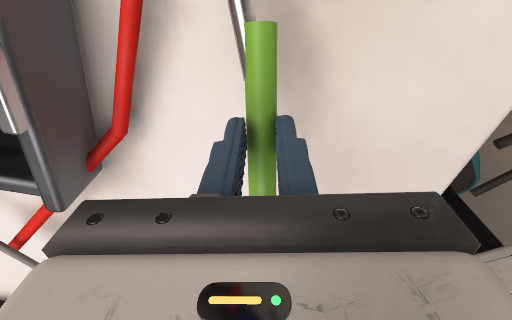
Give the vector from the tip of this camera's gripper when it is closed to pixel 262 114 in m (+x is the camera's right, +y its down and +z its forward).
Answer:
(0.001, -0.008, -0.010)

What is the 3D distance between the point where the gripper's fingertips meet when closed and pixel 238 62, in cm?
8.3

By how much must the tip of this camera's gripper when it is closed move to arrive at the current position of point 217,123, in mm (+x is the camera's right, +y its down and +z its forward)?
(-40, -16, 84)

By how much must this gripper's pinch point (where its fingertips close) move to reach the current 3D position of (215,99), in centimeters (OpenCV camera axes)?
(-4.0, -3.6, 7.0)

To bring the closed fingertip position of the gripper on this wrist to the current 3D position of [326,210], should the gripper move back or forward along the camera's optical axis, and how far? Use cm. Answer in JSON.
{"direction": "back", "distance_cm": 9.1}

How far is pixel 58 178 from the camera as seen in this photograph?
0.685 ft

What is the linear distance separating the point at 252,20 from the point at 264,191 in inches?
4.08

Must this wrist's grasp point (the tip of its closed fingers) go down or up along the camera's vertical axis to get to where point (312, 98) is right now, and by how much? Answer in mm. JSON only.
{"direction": "up", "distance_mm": 36}

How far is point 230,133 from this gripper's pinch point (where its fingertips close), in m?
0.029

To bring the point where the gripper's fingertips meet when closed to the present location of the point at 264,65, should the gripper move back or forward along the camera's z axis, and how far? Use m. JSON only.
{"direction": "back", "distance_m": 0.019}

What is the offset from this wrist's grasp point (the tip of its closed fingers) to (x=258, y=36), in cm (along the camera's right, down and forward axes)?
(-0.2, -4.8, -2.4)

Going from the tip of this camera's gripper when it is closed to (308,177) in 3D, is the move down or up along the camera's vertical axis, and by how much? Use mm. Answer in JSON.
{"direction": "down", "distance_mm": 26}

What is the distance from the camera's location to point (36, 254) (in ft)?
1.245

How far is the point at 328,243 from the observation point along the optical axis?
0.206ft

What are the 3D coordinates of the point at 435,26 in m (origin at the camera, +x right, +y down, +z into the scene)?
(0.136, -0.101, 0.194)

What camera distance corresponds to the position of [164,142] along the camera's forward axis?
26.1 cm

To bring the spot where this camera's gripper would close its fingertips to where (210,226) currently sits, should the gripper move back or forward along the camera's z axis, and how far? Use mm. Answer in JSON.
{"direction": "back", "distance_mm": 93}

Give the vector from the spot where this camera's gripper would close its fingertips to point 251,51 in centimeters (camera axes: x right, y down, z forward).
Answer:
(-0.6, -4.2, -2.0)
